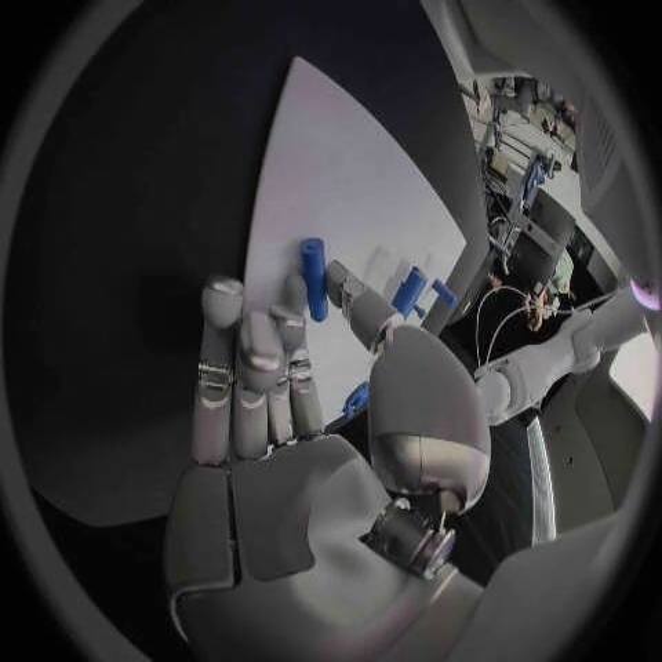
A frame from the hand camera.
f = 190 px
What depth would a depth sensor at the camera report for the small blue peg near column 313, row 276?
The small blue peg near column 313, row 276 appears at a camera distance of 11.9 cm.

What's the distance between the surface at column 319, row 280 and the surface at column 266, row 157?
Taking depth into account, the surface at column 319, row 280 and the surface at column 266, row 157 are 6.8 cm apart.

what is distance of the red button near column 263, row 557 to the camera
I can't spot any red button.

